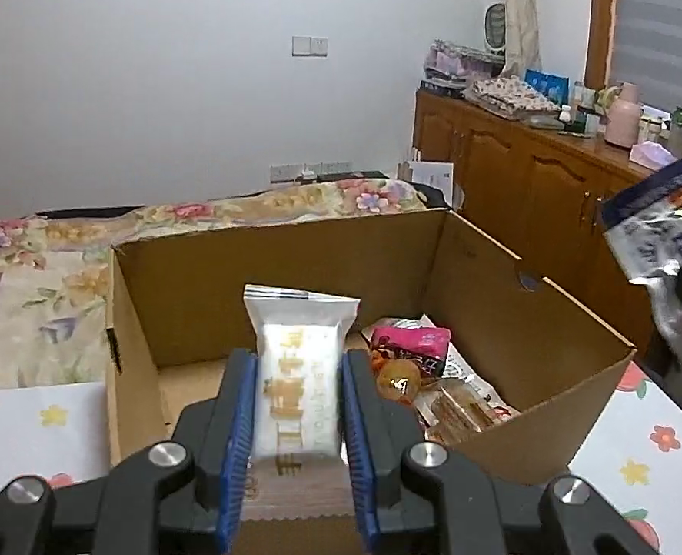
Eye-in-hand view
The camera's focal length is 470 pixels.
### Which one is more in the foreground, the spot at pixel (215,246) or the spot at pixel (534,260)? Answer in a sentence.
Between the spot at pixel (215,246) and the spot at pixel (534,260), the one more in the foreground is the spot at pixel (215,246).

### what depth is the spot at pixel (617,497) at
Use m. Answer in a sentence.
From the look of it, the spot at pixel (617,497) is 0.30 metres from the camera.

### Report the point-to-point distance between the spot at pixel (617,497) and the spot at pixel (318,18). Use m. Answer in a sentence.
A straight line from the spot at pixel (617,497) to the spot at pixel (318,18) would be 2.09 metres long.

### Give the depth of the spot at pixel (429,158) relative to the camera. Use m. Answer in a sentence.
From the look of it, the spot at pixel (429,158) is 2.29 metres from the camera.

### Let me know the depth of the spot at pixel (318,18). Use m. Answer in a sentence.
The distance from the camera to the spot at pixel (318,18) is 1.88 metres.

